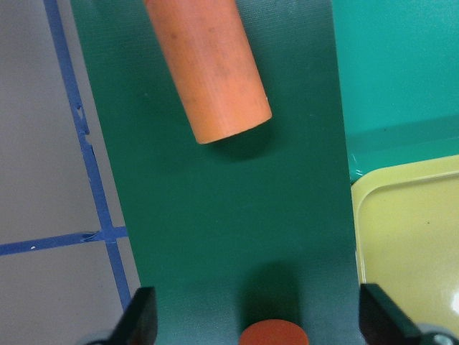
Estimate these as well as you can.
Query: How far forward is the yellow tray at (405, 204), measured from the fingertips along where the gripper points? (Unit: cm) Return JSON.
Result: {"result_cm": 13.6}
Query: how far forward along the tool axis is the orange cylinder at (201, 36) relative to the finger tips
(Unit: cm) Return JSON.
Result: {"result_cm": 1.3}
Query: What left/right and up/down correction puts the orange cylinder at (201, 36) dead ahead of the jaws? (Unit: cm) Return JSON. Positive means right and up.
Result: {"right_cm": -2.6, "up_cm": 12.2}
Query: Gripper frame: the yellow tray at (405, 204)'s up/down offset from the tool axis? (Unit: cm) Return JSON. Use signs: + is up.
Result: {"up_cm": 1.5}
